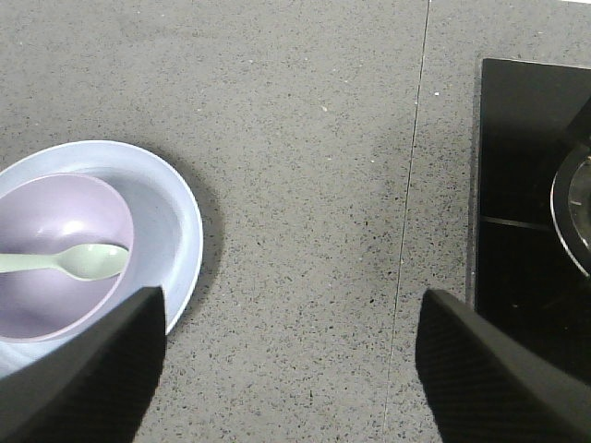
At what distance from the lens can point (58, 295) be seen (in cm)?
37.6

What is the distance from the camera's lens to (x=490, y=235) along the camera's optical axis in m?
0.39

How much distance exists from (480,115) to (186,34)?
33.5 centimetres

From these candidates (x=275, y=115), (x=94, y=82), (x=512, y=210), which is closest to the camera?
(x=512, y=210)

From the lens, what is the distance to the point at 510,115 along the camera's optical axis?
1.466 feet

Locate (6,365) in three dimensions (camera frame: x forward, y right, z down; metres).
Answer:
(0.346, -0.218, 0.119)

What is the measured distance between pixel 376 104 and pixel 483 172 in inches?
4.87

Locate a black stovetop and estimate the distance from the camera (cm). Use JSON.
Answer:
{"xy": [531, 194], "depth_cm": 40.6}

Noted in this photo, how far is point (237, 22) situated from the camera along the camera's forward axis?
534mm

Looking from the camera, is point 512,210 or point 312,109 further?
point 312,109

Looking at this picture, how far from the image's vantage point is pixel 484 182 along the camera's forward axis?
0.41 metres

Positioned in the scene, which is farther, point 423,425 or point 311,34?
point 311,34

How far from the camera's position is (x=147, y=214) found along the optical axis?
1.336ft

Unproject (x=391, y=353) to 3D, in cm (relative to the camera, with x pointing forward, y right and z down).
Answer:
(35.1, 7.3, 11.3)

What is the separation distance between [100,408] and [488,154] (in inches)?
16.40

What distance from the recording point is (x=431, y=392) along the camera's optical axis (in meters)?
0.11

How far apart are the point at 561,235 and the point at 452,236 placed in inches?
3.39

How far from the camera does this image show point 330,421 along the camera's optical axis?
33.2 centimetres
